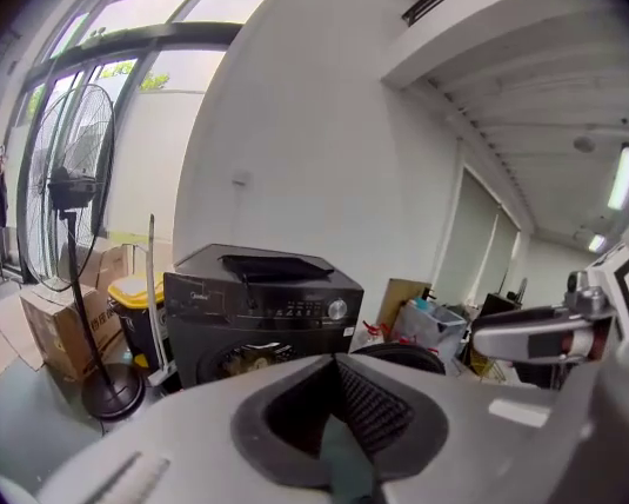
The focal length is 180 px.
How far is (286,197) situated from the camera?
3.666ft

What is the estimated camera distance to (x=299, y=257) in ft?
2.87

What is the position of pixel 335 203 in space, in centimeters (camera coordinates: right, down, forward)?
(14.4, -34.0, 121.2)

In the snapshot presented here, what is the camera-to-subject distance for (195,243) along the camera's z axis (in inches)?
39.80

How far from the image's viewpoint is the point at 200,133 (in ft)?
2.94

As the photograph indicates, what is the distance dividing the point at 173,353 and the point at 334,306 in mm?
510

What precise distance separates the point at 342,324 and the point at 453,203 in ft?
6.27

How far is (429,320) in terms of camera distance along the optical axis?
1204 mm

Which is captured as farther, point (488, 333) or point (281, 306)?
point (281, 306)

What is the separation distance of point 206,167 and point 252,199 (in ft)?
1.13

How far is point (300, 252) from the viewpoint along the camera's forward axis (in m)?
1.21

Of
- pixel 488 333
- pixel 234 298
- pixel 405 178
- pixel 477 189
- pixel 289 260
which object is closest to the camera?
pixel 488 333

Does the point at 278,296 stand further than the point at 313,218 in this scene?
No

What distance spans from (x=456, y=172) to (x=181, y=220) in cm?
251.3

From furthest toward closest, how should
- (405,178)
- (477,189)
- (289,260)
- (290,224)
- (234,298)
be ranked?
(477,189), (405,178), (290,224), (289,260), (234,298)

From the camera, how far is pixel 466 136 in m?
1.41

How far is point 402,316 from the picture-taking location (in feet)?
4.87

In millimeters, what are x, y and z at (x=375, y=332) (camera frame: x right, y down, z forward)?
(416, 549, 1090)

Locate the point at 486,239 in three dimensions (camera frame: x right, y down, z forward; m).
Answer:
(2.859, -0.285, 2.234)

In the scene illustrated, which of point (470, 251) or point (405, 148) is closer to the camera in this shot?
point (405, 148)

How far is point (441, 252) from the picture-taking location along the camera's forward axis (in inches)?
64.34

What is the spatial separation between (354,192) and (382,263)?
2.055 ft

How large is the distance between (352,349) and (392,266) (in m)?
0.79
